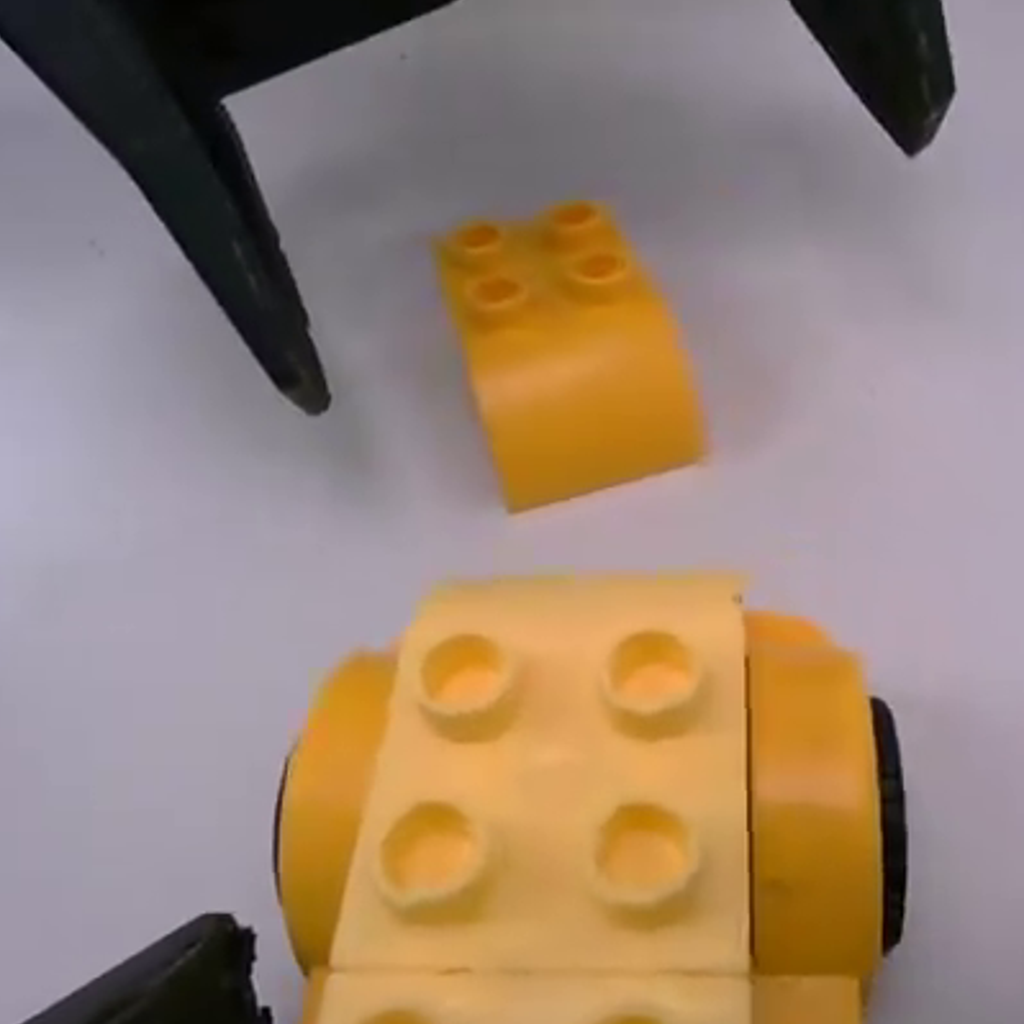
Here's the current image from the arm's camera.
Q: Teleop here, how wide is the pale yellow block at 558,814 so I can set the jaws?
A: Probably around 3.0 cm.
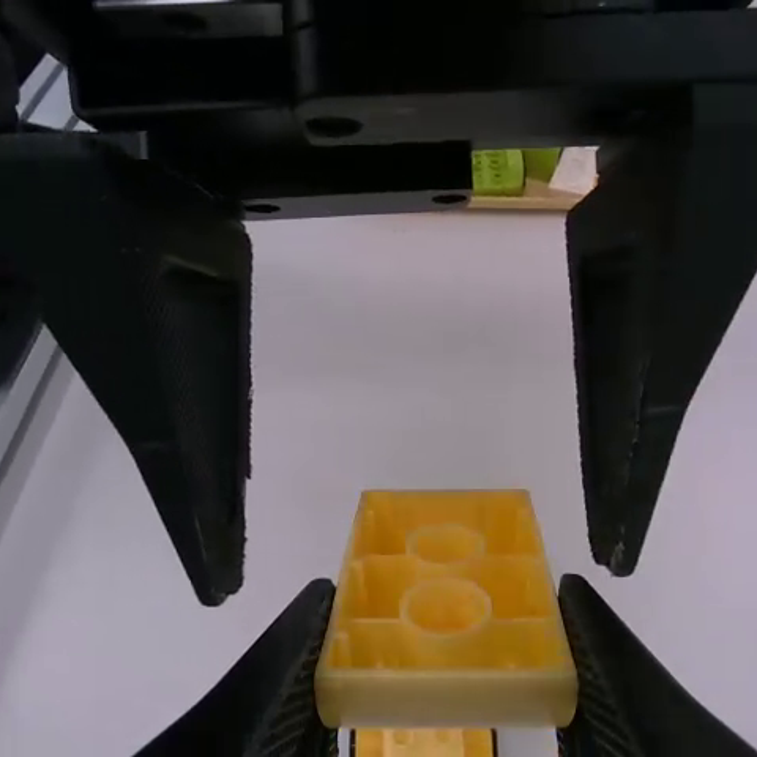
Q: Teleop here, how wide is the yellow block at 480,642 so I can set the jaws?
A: Probably around 3.2 cm.
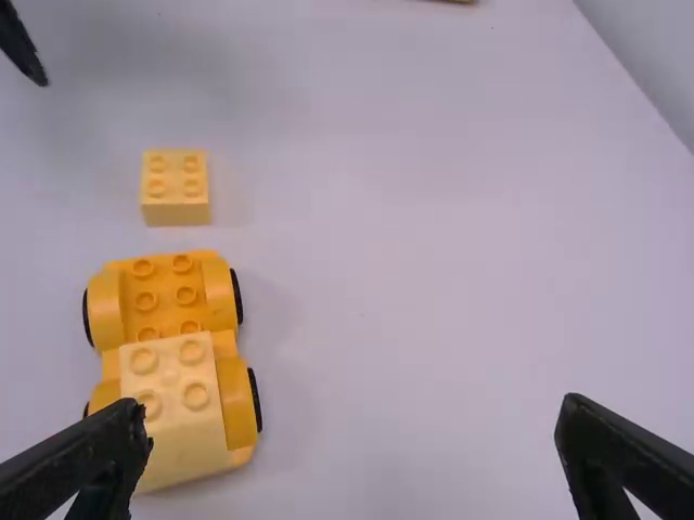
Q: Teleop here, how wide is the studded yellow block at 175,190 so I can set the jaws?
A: Probably around 3.2 cm.
